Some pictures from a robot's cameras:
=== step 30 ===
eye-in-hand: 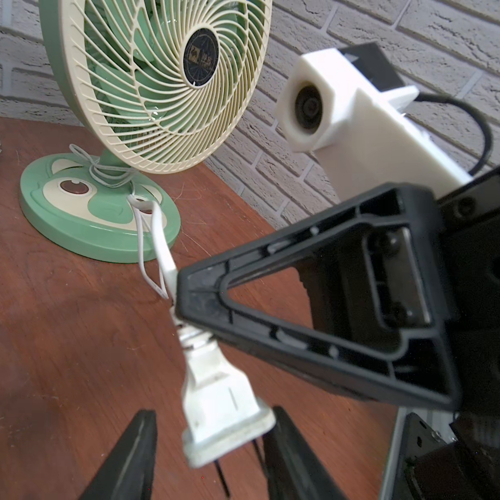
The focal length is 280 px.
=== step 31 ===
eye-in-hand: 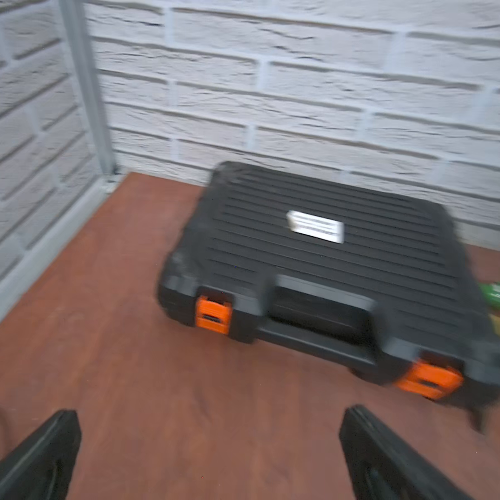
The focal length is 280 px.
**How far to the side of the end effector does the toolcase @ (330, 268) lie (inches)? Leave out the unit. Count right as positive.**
5.3

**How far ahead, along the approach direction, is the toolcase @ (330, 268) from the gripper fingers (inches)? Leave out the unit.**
8.7

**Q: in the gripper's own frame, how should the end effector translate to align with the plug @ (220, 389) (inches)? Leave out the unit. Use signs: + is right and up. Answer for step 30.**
[0.1, 0.6]

